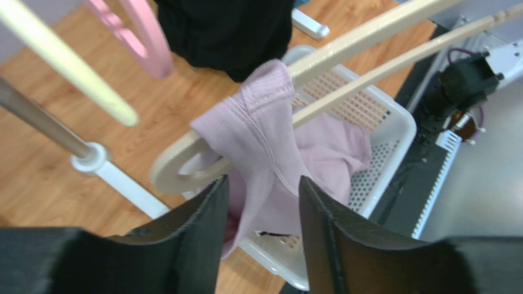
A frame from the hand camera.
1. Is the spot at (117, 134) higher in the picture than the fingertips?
Yes.
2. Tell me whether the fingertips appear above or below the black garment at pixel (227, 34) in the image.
Below.
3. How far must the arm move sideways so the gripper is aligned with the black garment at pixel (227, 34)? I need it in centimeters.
Left 6 cm.
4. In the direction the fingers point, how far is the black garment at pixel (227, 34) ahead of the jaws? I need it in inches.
13 in.
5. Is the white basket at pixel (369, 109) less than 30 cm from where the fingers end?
No.
